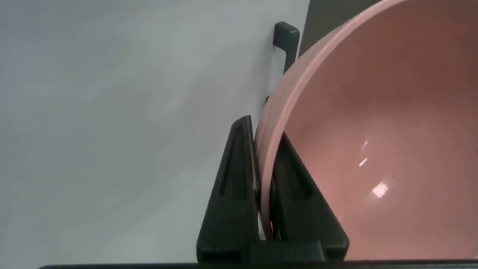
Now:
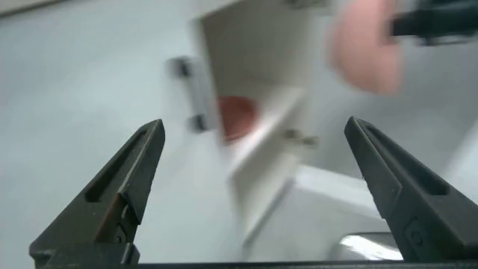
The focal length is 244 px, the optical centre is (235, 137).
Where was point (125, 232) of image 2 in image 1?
on the gripper
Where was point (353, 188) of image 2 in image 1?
hidden
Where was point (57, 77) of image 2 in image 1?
[155, 11]
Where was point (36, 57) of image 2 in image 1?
out of view
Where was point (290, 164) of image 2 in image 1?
hidden
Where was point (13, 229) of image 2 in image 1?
[60, 171]
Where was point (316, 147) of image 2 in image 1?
hidden
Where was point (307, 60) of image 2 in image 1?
hidden
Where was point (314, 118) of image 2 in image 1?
hidden
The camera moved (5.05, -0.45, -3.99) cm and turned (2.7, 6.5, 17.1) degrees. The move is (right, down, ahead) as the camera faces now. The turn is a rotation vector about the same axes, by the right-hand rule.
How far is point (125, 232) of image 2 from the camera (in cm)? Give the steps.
Match in image 1: it moves with the camera, so can't triangulate
Estimated depth ≈ 8.4 cm
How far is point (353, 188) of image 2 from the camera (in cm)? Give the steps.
Match in image 1: hidden, so can't triangulate
Estimated depth ≈ 92.8 cm
